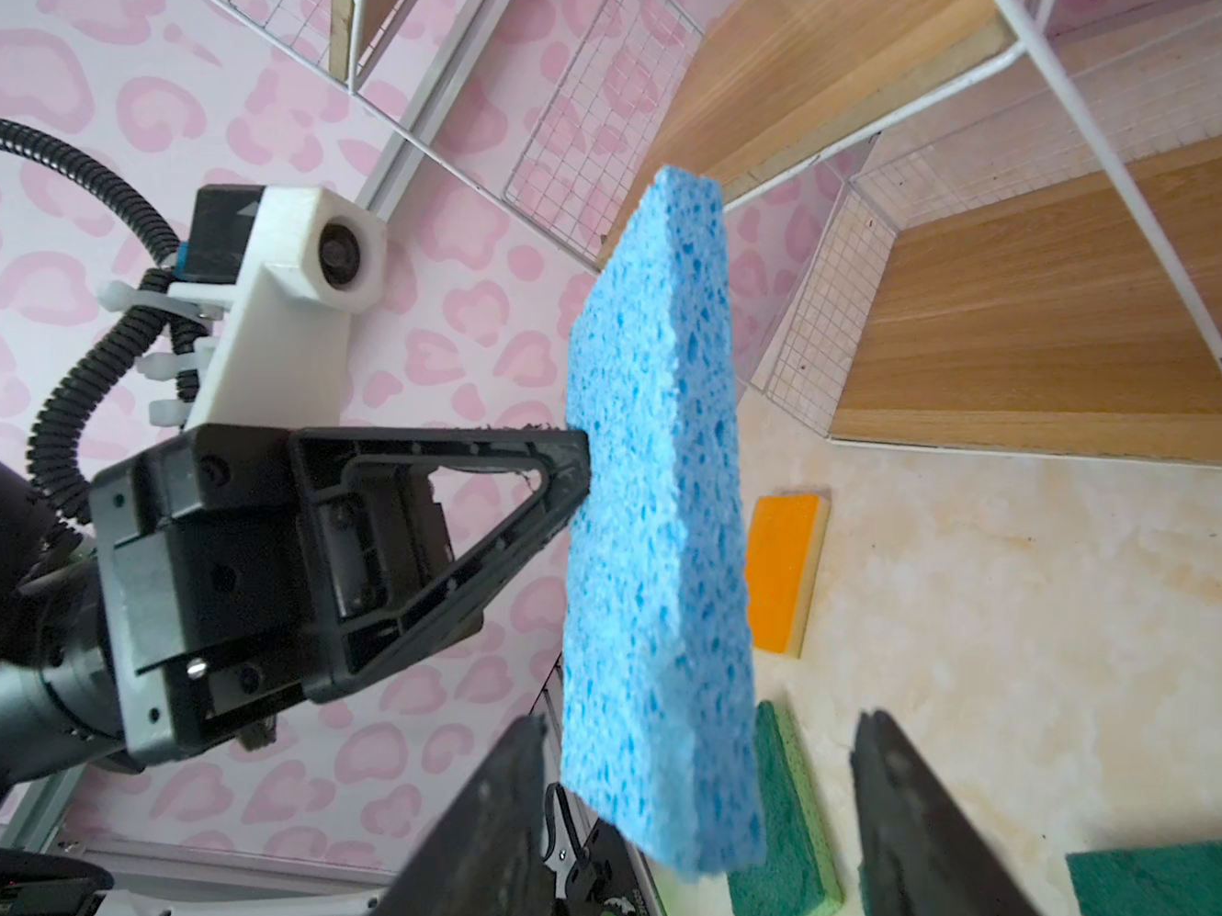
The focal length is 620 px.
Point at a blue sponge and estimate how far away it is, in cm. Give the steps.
Pixel: (660, 674)
Opposite edges: (625, 232), (666, 863)
Span in the image = √((666 − 625)² + (863 − 232)²) = 632 px
Real span ≈ 11.8 cm
Depth = focal length × real span / span in the image = 620 × 11.8 / 632 = 11.6 cm
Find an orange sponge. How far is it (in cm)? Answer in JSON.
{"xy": [788, 521], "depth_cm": 49.9}
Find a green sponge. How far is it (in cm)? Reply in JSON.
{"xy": [1205, 892], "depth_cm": 22.7}
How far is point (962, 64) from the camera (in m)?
0.170
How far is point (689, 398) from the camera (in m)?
0.114
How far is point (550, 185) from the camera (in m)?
0.632
